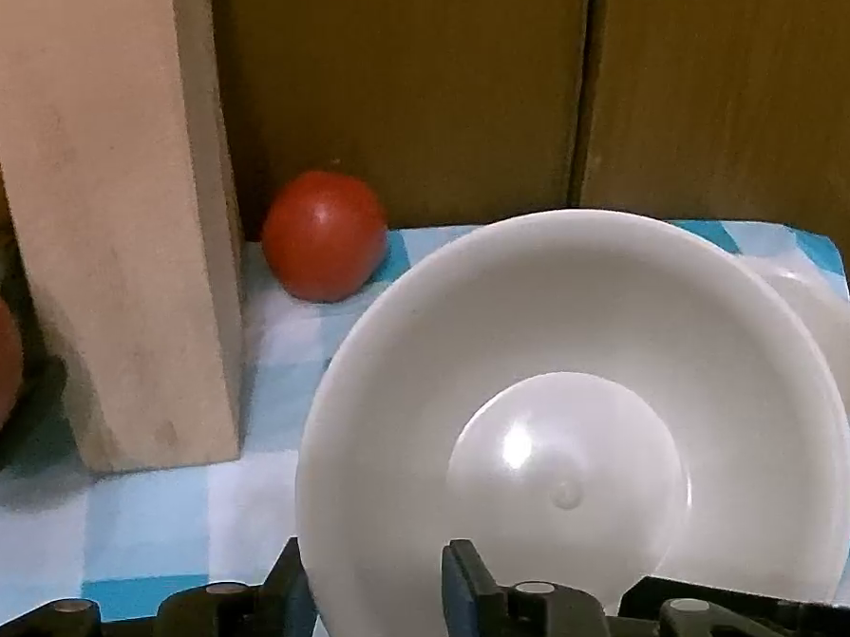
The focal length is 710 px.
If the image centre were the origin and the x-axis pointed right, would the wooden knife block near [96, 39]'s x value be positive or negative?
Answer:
negative
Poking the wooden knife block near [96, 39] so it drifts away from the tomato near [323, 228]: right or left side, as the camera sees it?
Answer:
right
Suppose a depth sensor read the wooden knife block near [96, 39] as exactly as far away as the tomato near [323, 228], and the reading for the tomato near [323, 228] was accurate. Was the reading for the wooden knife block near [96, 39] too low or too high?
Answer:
too high
